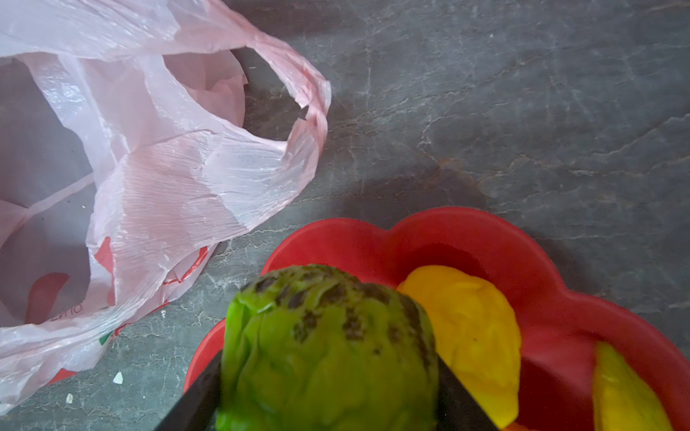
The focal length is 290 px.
> From this vantage point, how far off is the smooth yellow fruit at pixel <467, 335>? (Unit: mm) A rough figure will do. Don't use digits.
one hundred thirty-two millimetres
> What's the distance from my viewpoint to the bumpy green ball at pixel <326, 354>? (Unit: mm) A rough figure will do. Don't use digits.
seventy millimetres
> What's the depth of the surface at <217, 130> in this frame? (Unit: mm) A rough figure will do. Don't use digits.
one hundred sixty-one millimetres
> What's the distance between the bumpy green ball at pixel <326, 354> and the smooth yellow fruit at pixel <467, 335>? (Unit: mm) A rough figure will do. Don't use digits.
eighty-seven millimetres
> Please compute the straight-line distance between the surface at <351, 173> and the surface at <561, 342>. (Unit: mm) A rough figure will do. Don't use digits.
one hundred fifty-three millimetres
> Using depth, how far is the surface at <306, 240> from the surface at <13, 33>? (Unit: mm) A rough figure will do. Don't use digits.
one hundred fifty-four millimetres
> If you stretched a string from the surface at <217, 130> straight to the surface at <354, 94>, how long would it be? (Unit: mm) A rough figure will do. Don't use digits.
one hundred seventeen millimetres
> Of the surface at <339, 47> and the surface at <13, 33>, which has the smaller depth?
the surface at <13, 33>
